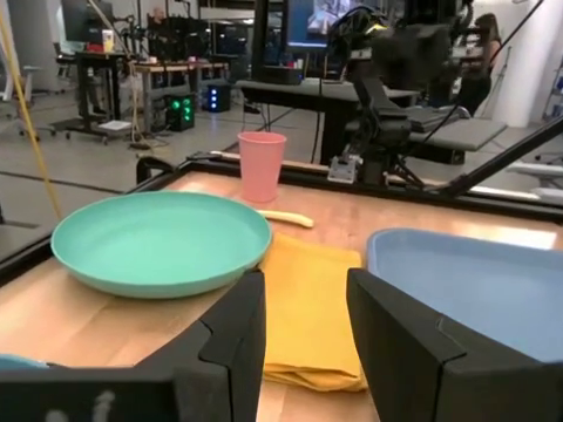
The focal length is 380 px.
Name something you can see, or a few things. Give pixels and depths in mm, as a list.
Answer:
- napkin (312,311): 364 mm

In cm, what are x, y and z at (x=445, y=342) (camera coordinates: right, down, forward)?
(2.8, 2.2, 6.4)

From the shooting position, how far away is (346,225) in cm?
59.5

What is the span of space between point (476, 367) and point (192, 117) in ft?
16.917

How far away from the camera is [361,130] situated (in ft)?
2.365

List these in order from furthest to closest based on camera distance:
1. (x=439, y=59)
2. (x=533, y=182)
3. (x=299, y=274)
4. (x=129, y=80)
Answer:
(x=129, y=80), (x=533, y=182), (x=439, y=59), (x=299, y=274)

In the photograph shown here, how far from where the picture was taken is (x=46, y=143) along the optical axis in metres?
3.933

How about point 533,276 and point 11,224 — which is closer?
point 533,276

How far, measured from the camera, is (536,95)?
5.223 metres

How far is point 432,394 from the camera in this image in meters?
0.062

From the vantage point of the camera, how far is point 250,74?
1.308 meters

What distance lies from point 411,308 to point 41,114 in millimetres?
5486

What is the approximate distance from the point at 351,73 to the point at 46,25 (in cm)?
533.5

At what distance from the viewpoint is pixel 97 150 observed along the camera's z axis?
3859mm

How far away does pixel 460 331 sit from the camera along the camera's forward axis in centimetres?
6.9

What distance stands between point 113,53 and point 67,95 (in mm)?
1596

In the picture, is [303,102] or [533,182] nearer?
[303,102]

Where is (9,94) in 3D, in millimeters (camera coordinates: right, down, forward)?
(-2707, -1164, 3668)
